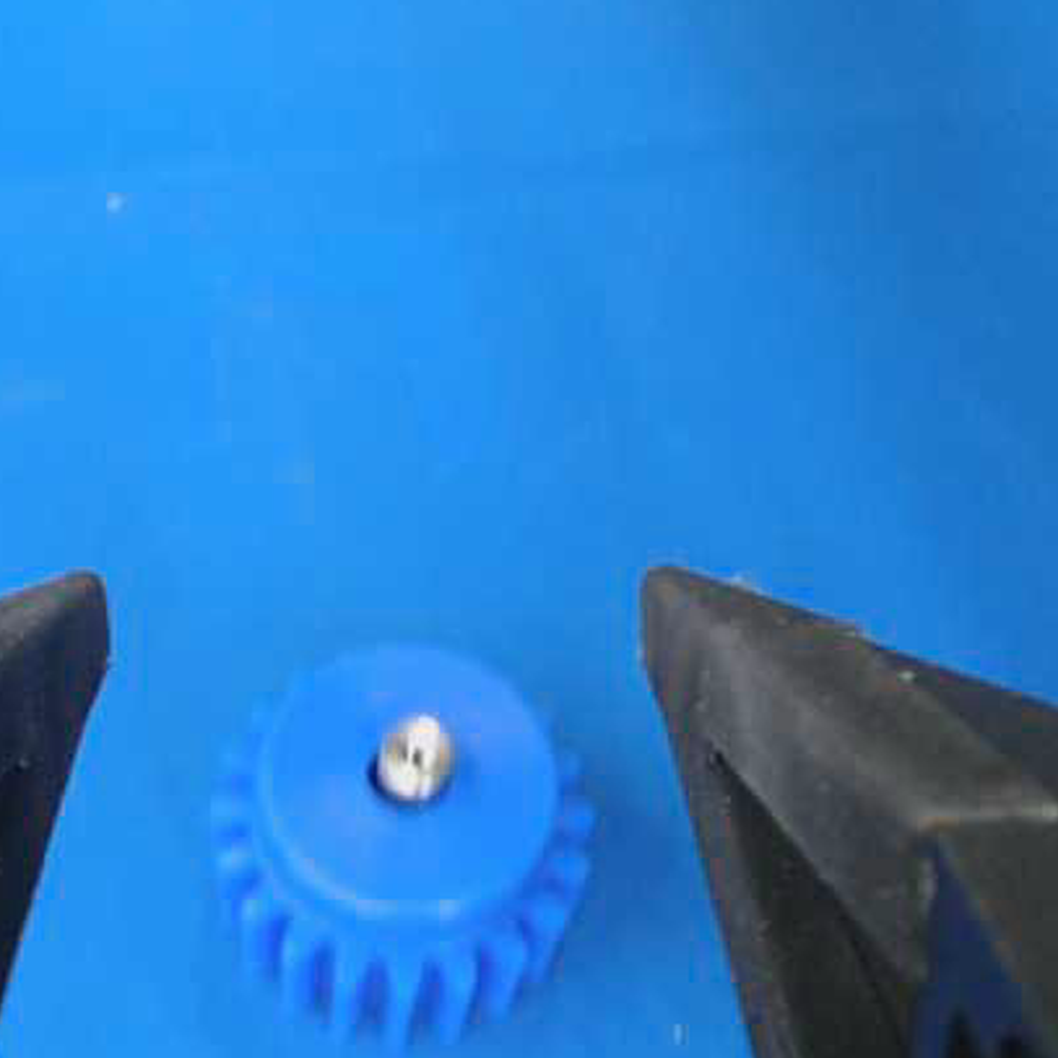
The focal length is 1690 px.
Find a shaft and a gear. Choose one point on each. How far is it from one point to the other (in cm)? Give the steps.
Shaft: pixel (414, 760), depth ≈ 26.9 cm
Gear: pixel (399, 869), depth ≈ 26.2 cm
Gap in the image plane ≈ 1.6 cm
Depth gap = 26.9 - 26.2 = 0.7 cm
Total distance = √(gap in the image plane² + depth gap²) = √(1.6² + 0.7²) = 1.7 cm
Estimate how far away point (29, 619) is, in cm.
13.3
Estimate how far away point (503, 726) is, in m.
0.277
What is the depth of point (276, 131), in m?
0.411
